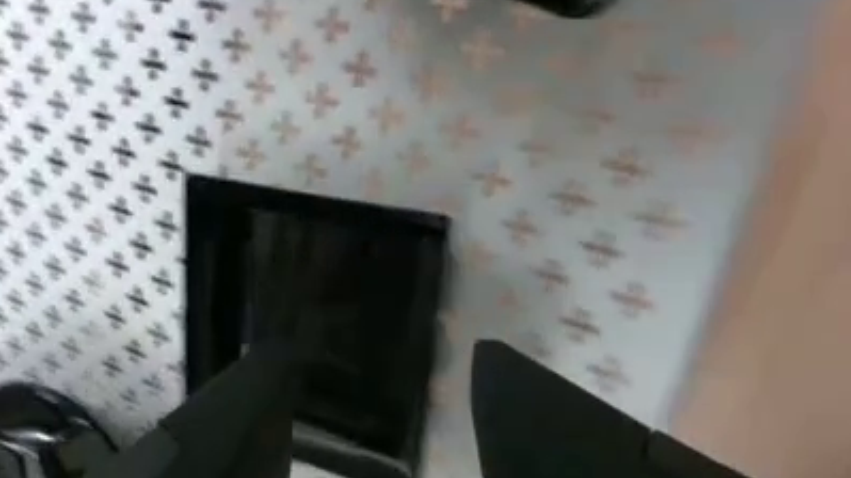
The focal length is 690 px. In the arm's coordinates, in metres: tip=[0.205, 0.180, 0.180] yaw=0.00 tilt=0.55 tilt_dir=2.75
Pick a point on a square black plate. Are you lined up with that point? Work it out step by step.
Square black plate: at (316, 327)
Going straight down, the gripper lands at: (477, 321)
Offset right in the image ≈ -0.037 m
Offset up in the image ≈ -0.005 m
Image right, in the arm's axes = (cos(yaw), sin(yaw)) = (cos(0.00), sin(0.00)) = (1.000, 0.000)
Image up, in the arm's axes = (-sin(yaw), cos(yaw)) = (0.000, 1.000)
Move = offset right × image right + offset up × image up = -0.037 × (1.000, 0.000) + (-0.005) × (0.000, 1.000) = (-0.037, -0.005) m
Goal = tip + move = (0.205, 0.180) + (-0.037, -0.005) = (0.168, 0.175) m
Distance to move = √((-0.037)² + (-0.005)²) = 0.037 m
Lined up (within 0.02 m)? 0.037 ≥ 0.02, so no
